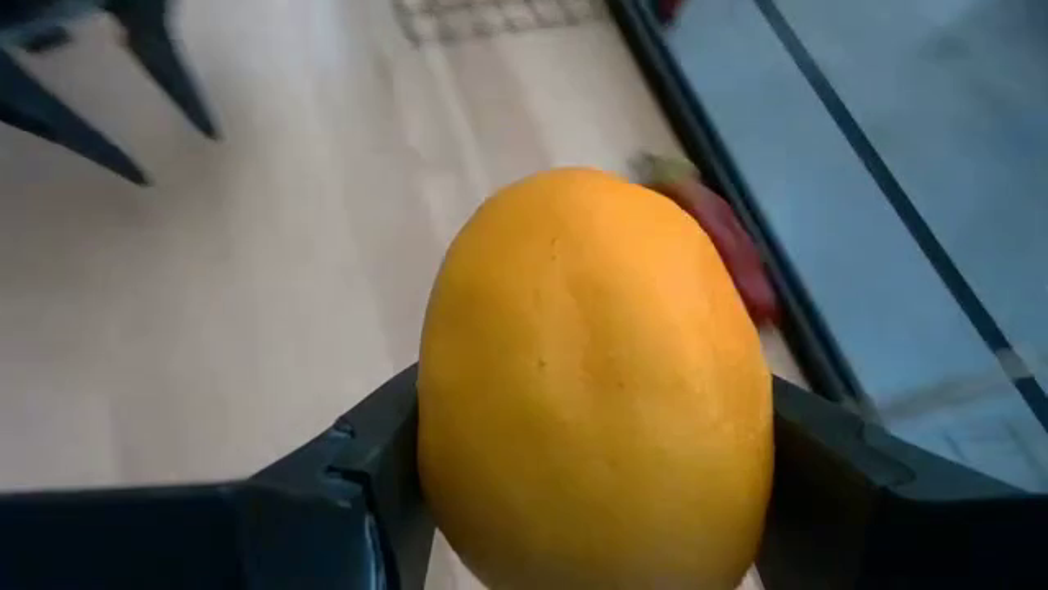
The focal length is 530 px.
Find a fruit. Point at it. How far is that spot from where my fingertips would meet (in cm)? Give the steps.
Where the fingertips would meet: pixel (574, 384), depth ≈ 10.9 cm
Fruit: pixel (595, 379), depth ≈ 6.9 cm
Ahead = object depth - fingertip depth = 6.9 - 10.9 = -4.0 cm
Right of the fingertips ≈ -0.1 cm
Down from the fingertips ≈ -0.7 cm
Distance = √(ahead² + right² + down²) = √((-4.0)² + (-0.1)² + (-0.7)²) = 4.1 cm
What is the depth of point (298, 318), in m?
0.300
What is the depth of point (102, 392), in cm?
26.8
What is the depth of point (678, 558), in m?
0.066
